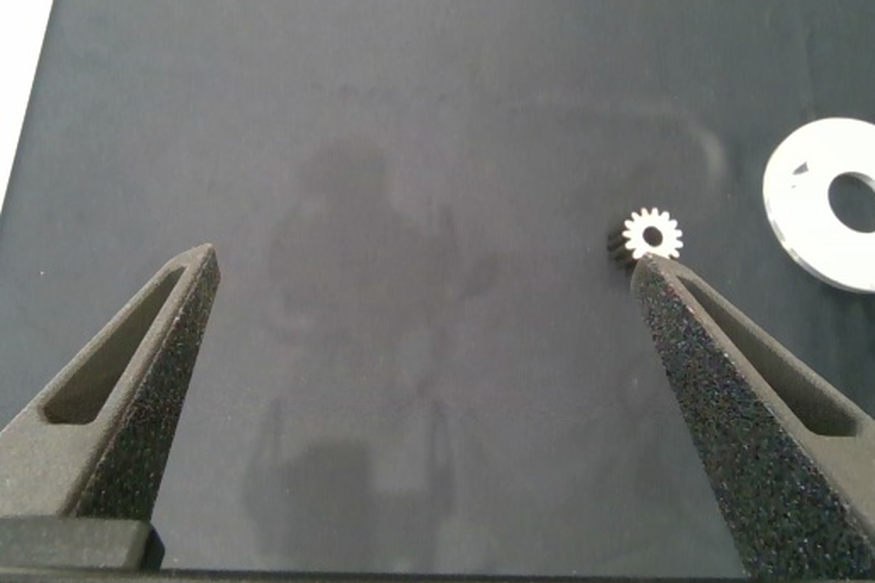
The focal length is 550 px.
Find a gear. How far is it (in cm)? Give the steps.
Location: (649, 237)
Edge pixels: (613, 238), (680, 230)
Size in pixels = sqrt((680 - 613)**2 + (238 - 230)**2) = 67 px
True size ~ 4.6 cm
Distance from the camera = focal length * true size / size in pixels = 550 * 4.6 / 67 = 37.8 cm
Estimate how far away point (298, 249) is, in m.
0.39
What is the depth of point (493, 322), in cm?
38.3
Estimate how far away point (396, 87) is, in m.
0.42
